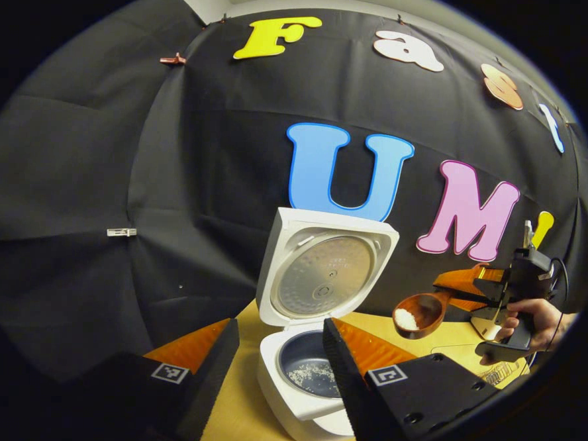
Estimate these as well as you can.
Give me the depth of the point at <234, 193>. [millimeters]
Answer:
~614 millimeters.
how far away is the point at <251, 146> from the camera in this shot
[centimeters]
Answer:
~56.1 centimeters.
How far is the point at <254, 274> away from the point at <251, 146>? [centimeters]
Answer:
~46.9 centimeters.
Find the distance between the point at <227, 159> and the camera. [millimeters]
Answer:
~589 millimeters.
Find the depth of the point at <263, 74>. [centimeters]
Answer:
~49.1 centimeters.
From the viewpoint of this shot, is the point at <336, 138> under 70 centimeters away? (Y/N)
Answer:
Y.
